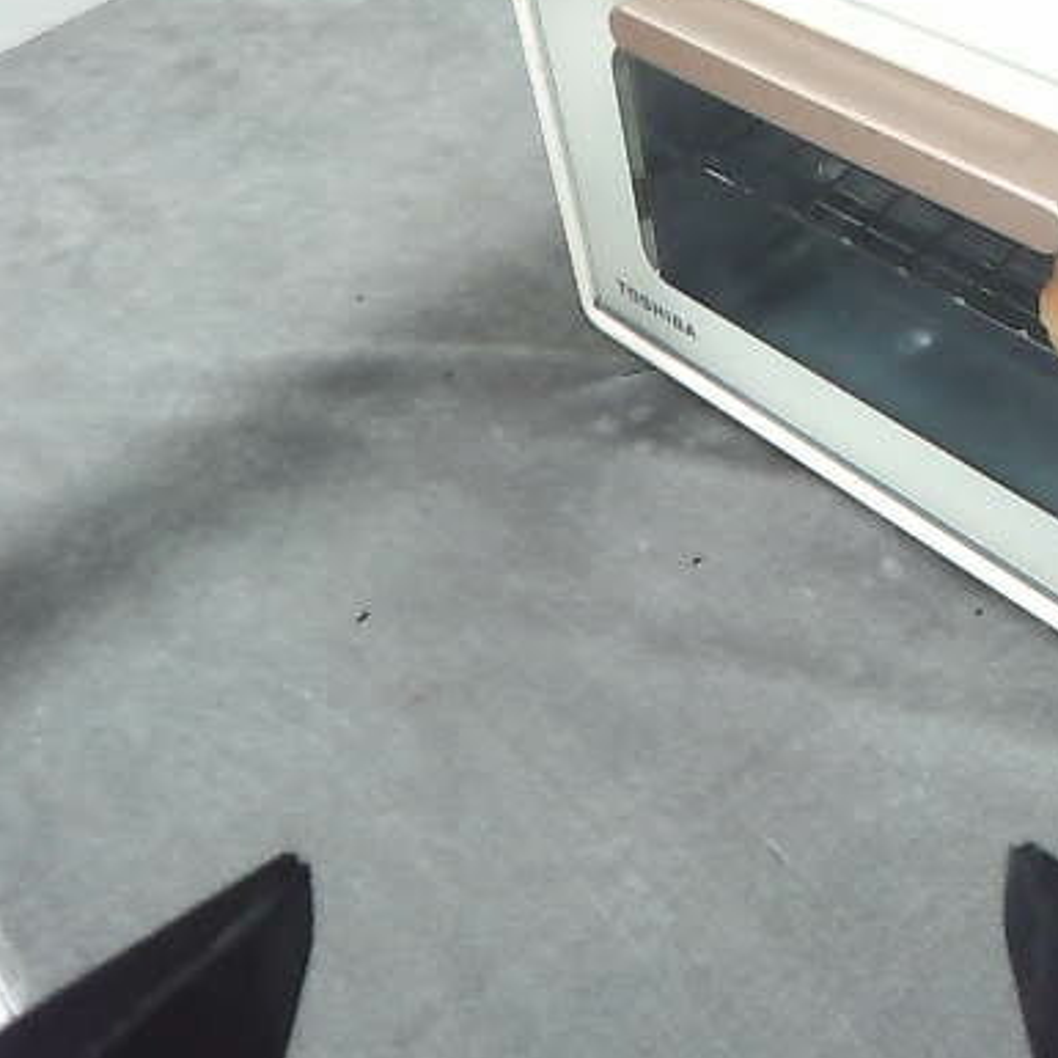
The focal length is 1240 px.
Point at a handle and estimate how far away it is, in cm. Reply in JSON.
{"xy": [1015, 177], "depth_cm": 24.8}
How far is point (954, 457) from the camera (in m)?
0.39
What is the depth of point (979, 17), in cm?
26.6
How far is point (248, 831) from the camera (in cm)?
40.6
